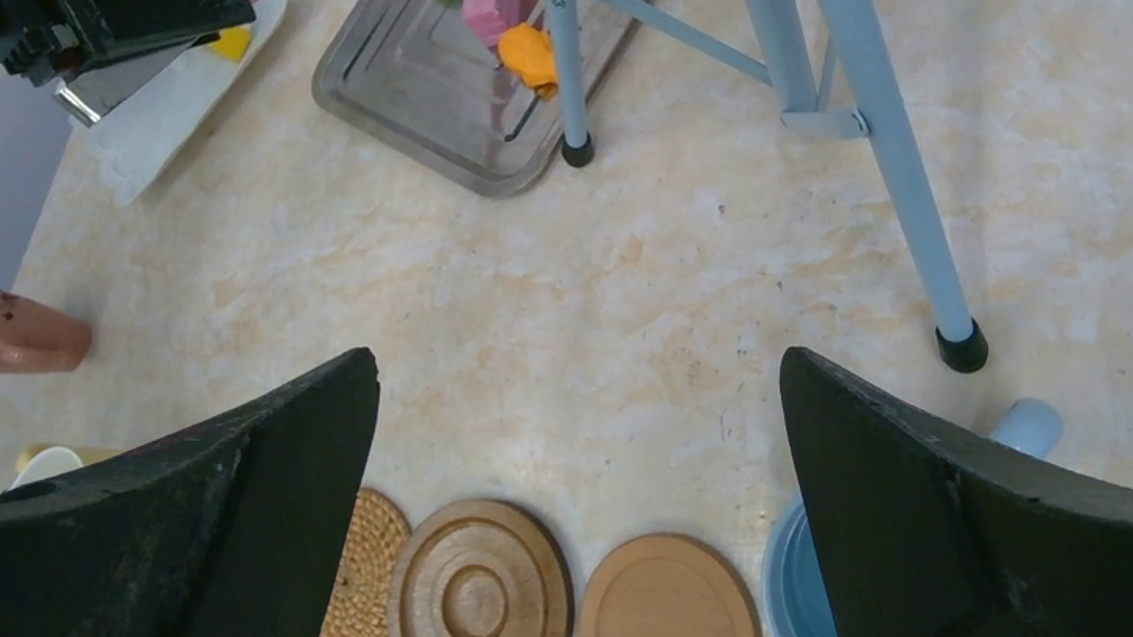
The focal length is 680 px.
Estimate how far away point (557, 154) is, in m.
0.442
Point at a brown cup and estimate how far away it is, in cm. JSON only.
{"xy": [2, 334], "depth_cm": 52.7}
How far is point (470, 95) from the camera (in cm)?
49.0
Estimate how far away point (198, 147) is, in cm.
61.6
